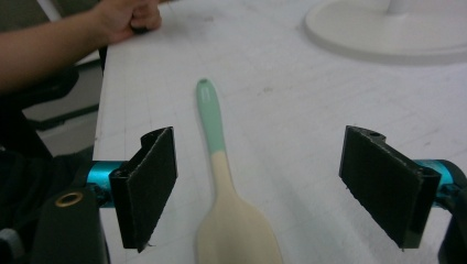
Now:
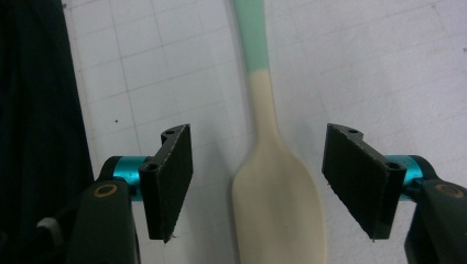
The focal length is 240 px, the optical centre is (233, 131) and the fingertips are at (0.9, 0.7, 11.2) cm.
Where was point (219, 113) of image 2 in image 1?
[191, 185]
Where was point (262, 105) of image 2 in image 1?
[221, 172]
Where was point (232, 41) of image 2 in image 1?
[201, 140]
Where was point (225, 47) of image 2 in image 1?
[196, 145]
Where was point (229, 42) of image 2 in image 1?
[199, 141]
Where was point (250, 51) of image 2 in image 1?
[212, 142]
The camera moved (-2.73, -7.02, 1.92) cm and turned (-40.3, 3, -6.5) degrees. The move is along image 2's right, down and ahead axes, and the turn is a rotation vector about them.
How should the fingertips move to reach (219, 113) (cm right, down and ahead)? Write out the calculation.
In image 1: (191, 185)
Lens distortion: small
Without the rotation = (191, 185) rotated by (40.3, -3, 6.5) degrees = (176, -2)
Disparity in y = -2 - 113 = -115 px
Pixels from centre = -2 - 131 = -133 px
Depth = (focal length * move down - pixels from centre * move ahead) / disparity = (240 * (-7.02) - (-133) * 1.92) / (-115) = (-1684.8 - (-255.36)) / (-115) = -1429.44 / (-115) = 12.4 cm
Right of the camera = (x - centre x) * depth / focal length = (219 - 233) * 12.4 / 240 = -0.7 cm
Down from the camera = (y - centre y) * depth / focal length = (113 - 131) * 12.4 / 240 = -0.9 cm
Offset = (right, down, depth) - fingertips = (-0.7, -0.9, 12.4) - (0.9, 0.7, 11.2) = (-1.6, -1.6, 1.2) cm
Between the fingers? no
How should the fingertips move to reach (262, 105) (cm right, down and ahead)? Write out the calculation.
In image 1: (221, 172)
Lens distortion: small
Without the rotation = (221, 172) rotated by (40.3, -3, 6.5) degrees = (211, -14)
Disparity in y = -14 - 105 = -119 px
Pixels from centre = -14 - 131 = -145 px
Depth = (focal length * move down - pixels from centre * move ahead) / disparity = (240 * (-7.02) - (-145) * 1.92) / (-119) = (-1684.8 - (-278.4)) / (-119) = -1406.4 / (-119) = 11.8 cm
Right of the camera = (x - centre x) * depth / focal length = (262 - 233) * 11.8 / 240 = 1.4 cm
Down from the camera = (y - centre y) * depth / focal length = (105 - 131) * 11.8 / 240 = -1.3 cm
Offset = (right, down, depth) - fingertips = (1.4, -1.3, 11.8) - (0.9, 0.7, 11.2) = (0.5, -2.0, 0.6) cm
Between the fingers? maybe
